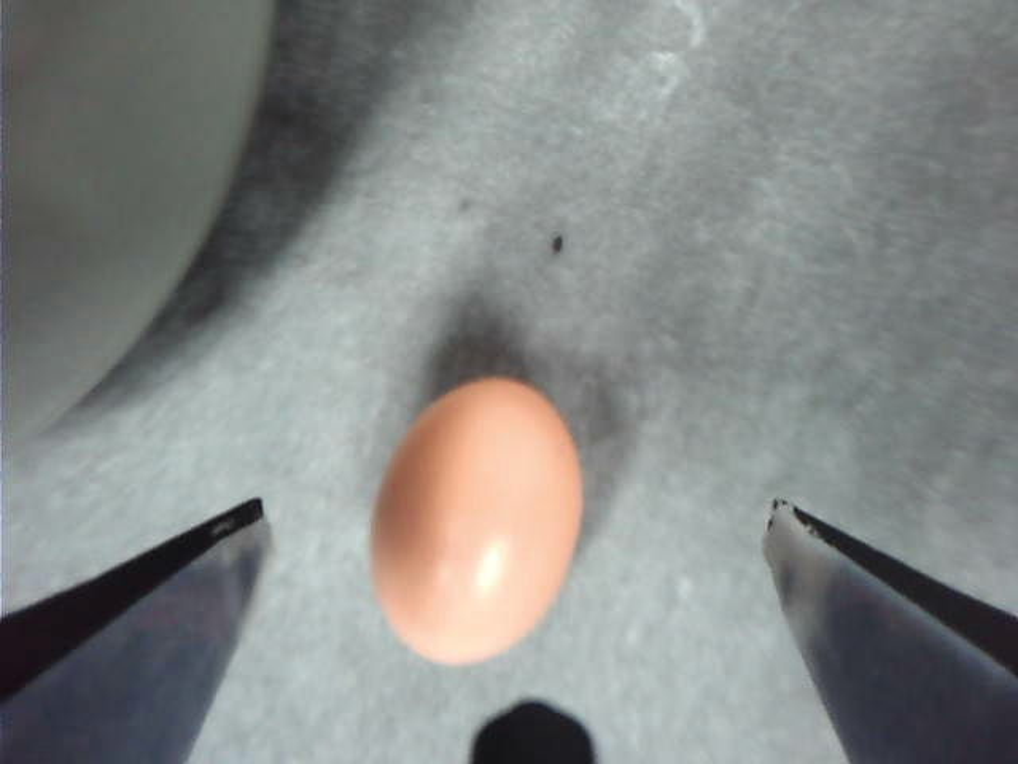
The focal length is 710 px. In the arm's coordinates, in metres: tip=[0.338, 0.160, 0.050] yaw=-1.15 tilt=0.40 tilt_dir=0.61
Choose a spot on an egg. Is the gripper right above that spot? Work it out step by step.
Egg: pixel (479, 516)
Where the gripper would land: (523, 513)
Gap right in the image ≈ -0.009 m
Gap up in the image ≈ 0.000 m
Image right, in the arm's axes = (cos(yaw), sin(yaw)) = (cos(-1.15), sin(-1.15)) = (0.408, -0.913)
Image up, in the arm's axes = (-sin(yaw), cos(yaw)) = (0.913, 0.408)
Move = gap right * image right + gap up * image up = -0.009 * (0.408, -0.913) + 0.000 * (0.913, 0.408) = (-0.004, 0.008) m
Target = tip + move = (0.338, 0.160) + (-0.004, 0.008) = (0.334, 0.168) m
Length of the move = sqrt((-0.004)^2 + 0.008^2) = 0.009 m
Lined up (within 0.02 m)? 0.009 < 0.02, so yes
